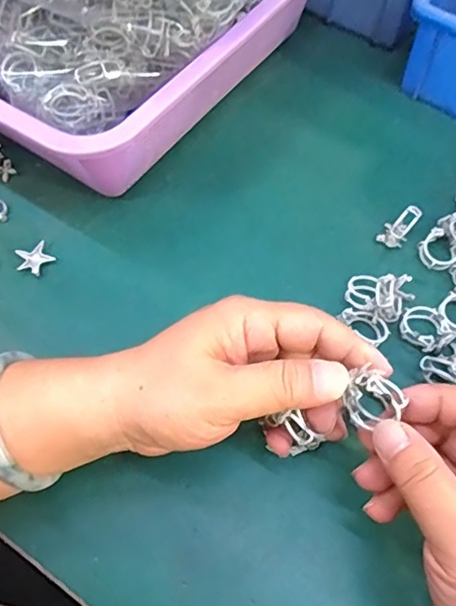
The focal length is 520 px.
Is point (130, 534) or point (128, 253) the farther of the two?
point (128, 253)

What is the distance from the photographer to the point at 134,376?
223mm

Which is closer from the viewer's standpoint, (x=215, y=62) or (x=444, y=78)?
(x=215, y=62)

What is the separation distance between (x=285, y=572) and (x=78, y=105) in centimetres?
29.4

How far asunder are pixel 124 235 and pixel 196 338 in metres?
0.16

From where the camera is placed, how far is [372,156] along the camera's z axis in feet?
1.29

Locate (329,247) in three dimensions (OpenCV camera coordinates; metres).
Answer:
(0.069, -0.037, 0.356)

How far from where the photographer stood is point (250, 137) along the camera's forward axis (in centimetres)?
40.5

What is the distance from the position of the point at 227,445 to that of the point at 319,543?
68mm

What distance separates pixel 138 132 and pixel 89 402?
15.9cm

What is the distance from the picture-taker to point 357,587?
0.838 ft

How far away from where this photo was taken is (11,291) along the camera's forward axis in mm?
337

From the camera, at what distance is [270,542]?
10.39 inches

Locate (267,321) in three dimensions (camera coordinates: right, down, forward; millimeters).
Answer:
(18, 8, 231)

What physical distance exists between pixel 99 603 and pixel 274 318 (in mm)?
163

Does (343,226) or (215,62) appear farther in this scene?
(343,226)

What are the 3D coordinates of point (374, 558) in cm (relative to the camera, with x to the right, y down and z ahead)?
(7.5, 13.0, 26.2)

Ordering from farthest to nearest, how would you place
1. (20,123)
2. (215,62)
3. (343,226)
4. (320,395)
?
(343,226) → (215,62) → (20,123) → (320,395)

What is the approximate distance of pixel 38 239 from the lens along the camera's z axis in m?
0.35

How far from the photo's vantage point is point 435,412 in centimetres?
21.9

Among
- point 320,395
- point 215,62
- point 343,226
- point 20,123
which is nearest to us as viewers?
point 320,395

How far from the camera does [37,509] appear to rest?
269mm

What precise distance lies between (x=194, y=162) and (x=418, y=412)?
0.25 m
